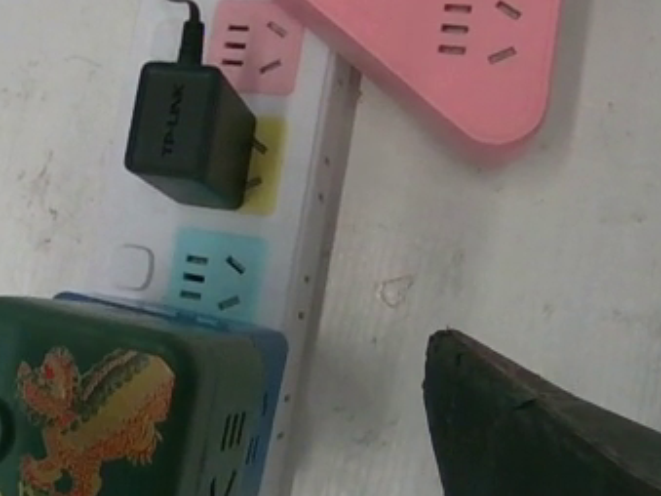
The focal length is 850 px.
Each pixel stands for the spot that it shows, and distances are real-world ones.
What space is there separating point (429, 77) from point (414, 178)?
2.41 inches

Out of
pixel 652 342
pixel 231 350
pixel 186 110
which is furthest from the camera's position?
pixel 652 342

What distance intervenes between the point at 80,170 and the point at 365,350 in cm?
13.6

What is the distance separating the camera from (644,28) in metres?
0.304

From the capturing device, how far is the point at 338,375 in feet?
1.010

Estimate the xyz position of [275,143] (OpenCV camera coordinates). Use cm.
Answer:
(-2.0, -3.6, 29.1)

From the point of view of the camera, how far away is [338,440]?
30.5 centimetres

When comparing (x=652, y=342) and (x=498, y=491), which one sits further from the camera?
(x=652, y=342)

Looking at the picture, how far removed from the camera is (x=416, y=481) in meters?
0.299

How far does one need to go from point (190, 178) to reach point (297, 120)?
5.9 cm

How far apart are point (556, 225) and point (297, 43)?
10.8 centimetres

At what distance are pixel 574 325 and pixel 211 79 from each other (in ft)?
0.479

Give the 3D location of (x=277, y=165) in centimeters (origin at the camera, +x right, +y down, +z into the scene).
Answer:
(-1.9, -2.8, 29.0)

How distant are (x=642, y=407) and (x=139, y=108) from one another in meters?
0.186

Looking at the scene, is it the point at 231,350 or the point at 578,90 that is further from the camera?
the point at 578,90

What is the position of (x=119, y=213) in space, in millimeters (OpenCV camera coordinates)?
(-77, -12, 299)

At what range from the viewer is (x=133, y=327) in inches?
6.75

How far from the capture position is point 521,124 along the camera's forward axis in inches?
9.90

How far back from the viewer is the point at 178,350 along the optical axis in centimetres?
16.8

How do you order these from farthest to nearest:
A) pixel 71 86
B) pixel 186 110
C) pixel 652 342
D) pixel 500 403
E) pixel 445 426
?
1. pixel 71 86
2. pixel 652 342
3. pixel 186 110
4. pixel 445 426
5. pixel 500 403

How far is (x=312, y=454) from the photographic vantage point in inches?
12.04

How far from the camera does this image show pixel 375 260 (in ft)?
1.017

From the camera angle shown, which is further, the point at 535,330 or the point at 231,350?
the point at 535,330
